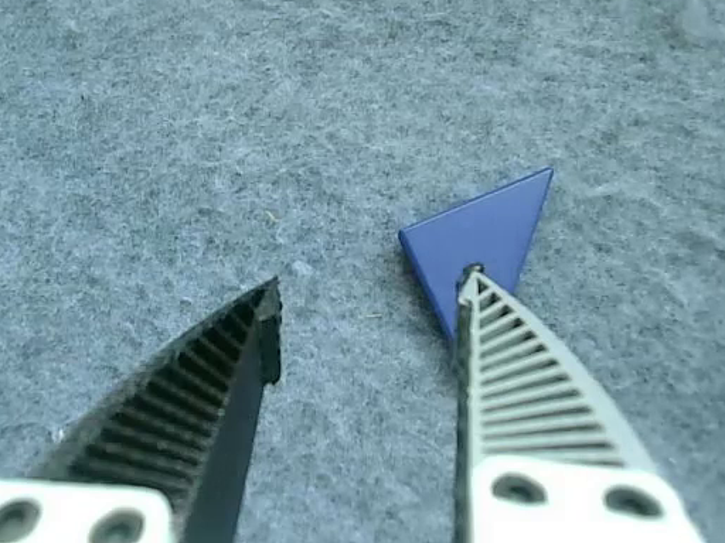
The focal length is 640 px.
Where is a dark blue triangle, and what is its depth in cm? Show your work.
Position in the image: (482, 242)
Opposite edges: (473, 199), (512, 290)
Span in the image = sqrt((512 - 473)**2 + (290 - 199)**2) = 99 px
Actual span ~ 2.6 cm
Depth = focal length * actual span / span in the image = 640 * 2.6 / 99 = 16.8 cm
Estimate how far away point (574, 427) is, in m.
0.081
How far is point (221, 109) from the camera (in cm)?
20.4
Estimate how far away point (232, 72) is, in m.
0.208
